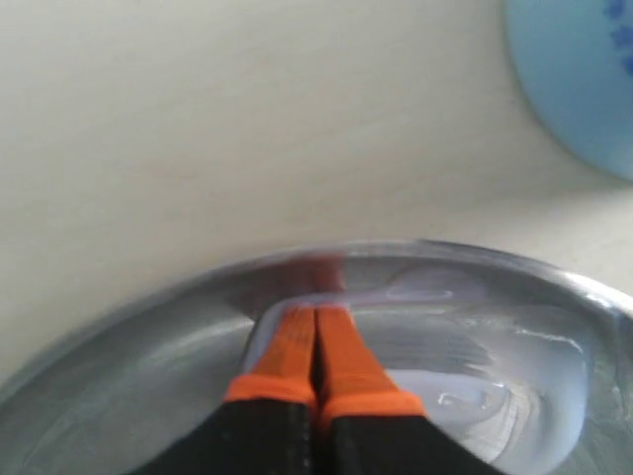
Estimate the distance between the camera and the soap @ <466, 396>. Round it.

13 cm

From where this photo was taken, how far away is the spot at <437, 48>? Round it.

13 cm

Taking 20 cm as the threshold, is the plate @ <119, 396> beyond it from the camera? Return a boolean.

false

If I drew a straight line from the plate @ <119, 396> to the spot at <435, 352>, how long would it be? Round it.

8 cm

